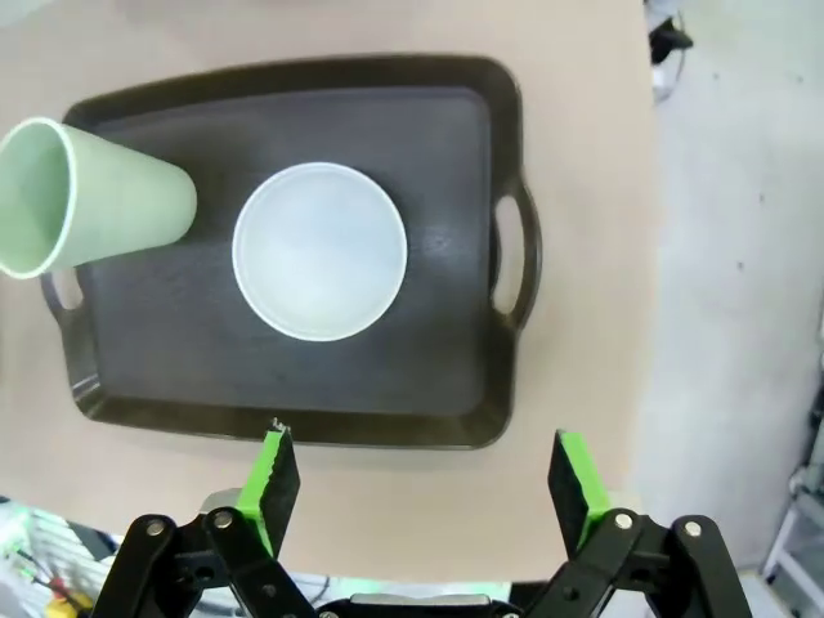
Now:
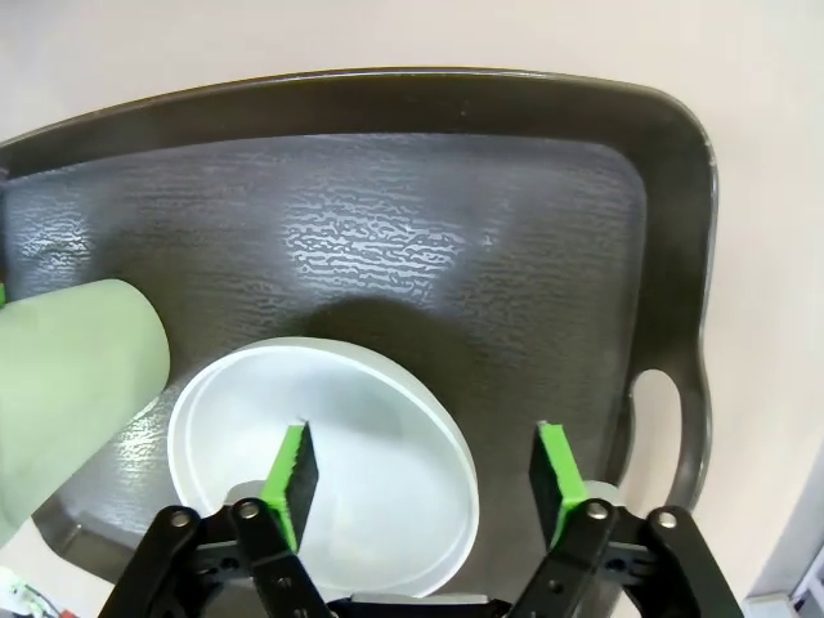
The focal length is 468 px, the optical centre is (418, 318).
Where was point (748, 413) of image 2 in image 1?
[582, 236]
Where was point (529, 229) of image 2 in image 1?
[428, 128]
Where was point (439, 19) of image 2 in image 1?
[382, 32]
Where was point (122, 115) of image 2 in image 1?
[212, 74]
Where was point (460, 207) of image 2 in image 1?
[392, 118]
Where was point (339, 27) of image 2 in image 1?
[331, 36]
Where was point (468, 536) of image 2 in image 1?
[401, 267]
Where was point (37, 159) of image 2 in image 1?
[137, 103]
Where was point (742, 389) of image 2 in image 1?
[572, 218]
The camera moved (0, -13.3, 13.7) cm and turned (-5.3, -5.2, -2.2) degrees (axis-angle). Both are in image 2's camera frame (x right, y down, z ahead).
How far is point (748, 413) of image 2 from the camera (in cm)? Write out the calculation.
Same point in image 1: (582, 236)
Lens distortion: too large to triangulate
Depth: about 18.0 cm
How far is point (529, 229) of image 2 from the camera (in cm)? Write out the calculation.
Same point in image 1: (428, 128)
Lens distortion: too large to triangulate
Depth: about 16.6 cm
